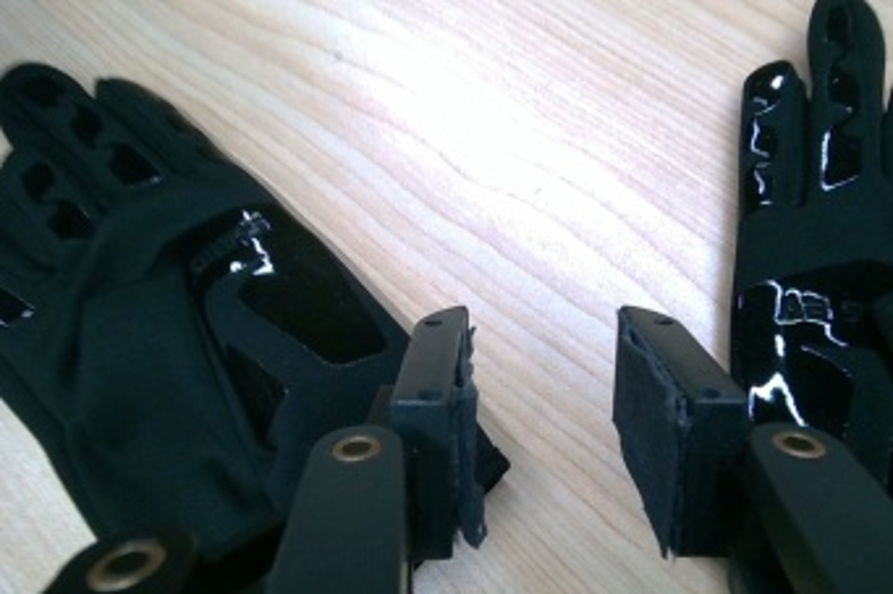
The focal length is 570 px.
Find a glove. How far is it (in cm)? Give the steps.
Position in the image: (176, 333)
Opposite edges: (18, 418), (255, 181)
Apparent size = √((255 − 18)² + (418 − 181)²) = 335 px
Real size ≈ 9.6 cm
Distance = focal length × real size ÷ apparent size = 570 × 9.6 ÷ 335 = 16.3 cm
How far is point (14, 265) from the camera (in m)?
0.169
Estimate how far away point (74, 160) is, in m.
0.180
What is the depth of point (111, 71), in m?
0.209
